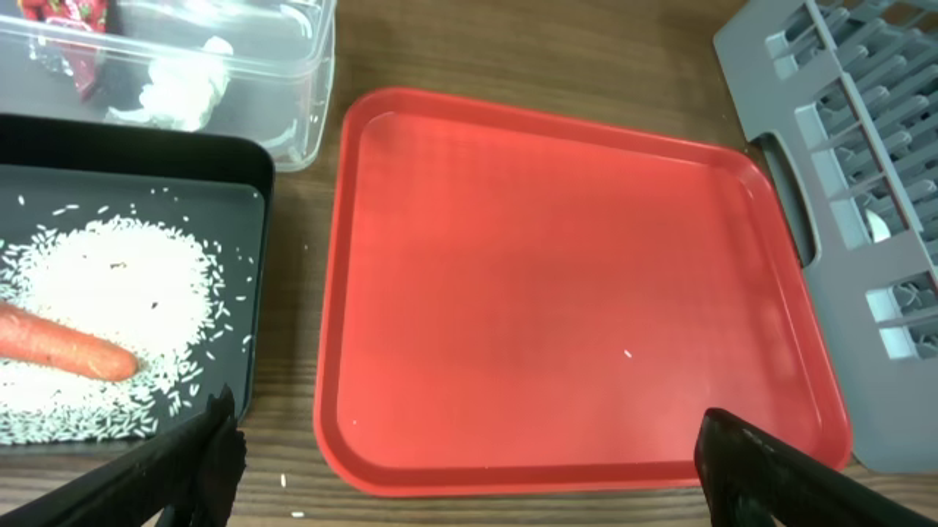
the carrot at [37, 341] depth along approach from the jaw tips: 0.130 m
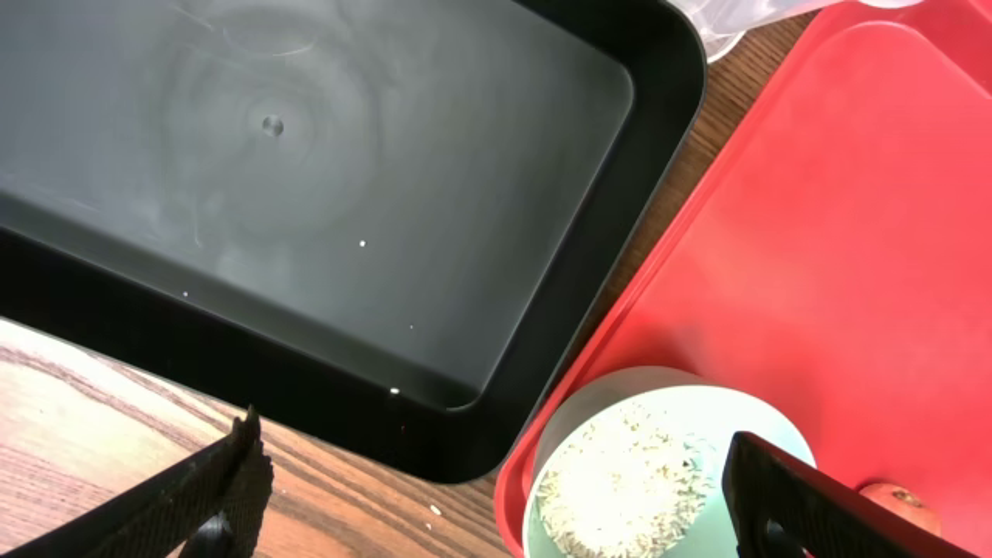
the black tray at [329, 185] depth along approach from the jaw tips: 0.127 m
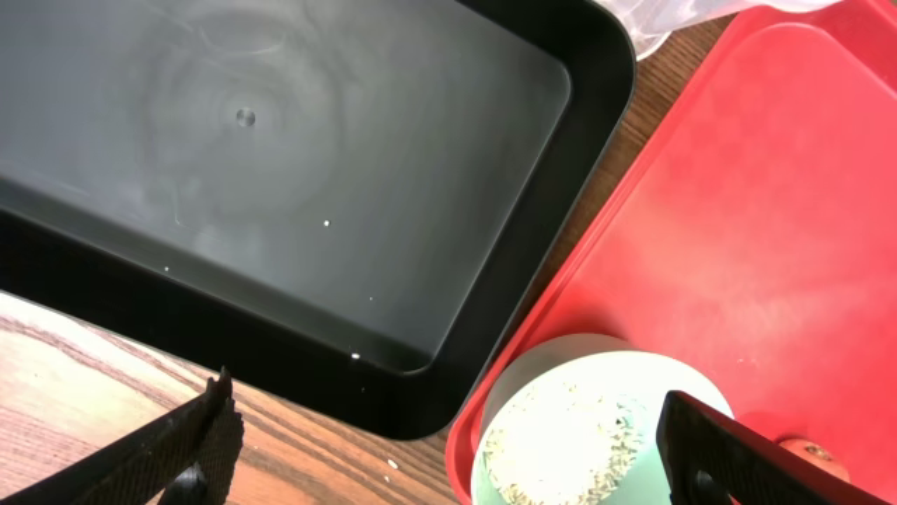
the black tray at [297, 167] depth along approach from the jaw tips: 0.127 m
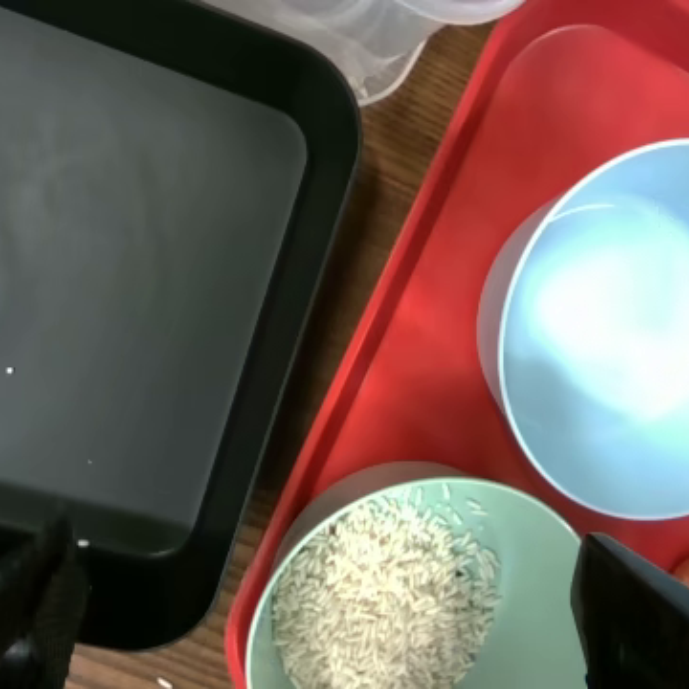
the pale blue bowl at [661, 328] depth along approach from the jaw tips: 0.150 m
